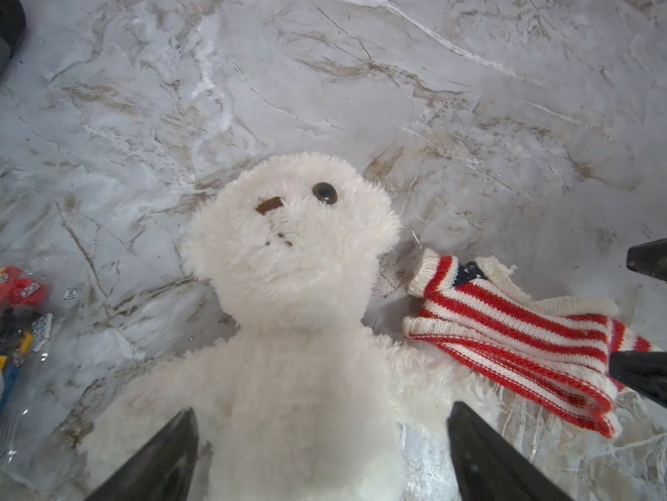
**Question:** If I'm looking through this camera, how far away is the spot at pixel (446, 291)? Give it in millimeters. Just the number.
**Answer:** 211

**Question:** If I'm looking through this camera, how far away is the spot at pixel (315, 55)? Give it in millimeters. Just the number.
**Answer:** 317

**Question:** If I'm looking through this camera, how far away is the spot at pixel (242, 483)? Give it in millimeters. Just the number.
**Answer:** 123

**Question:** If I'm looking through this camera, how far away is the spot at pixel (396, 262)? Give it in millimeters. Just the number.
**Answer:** 254

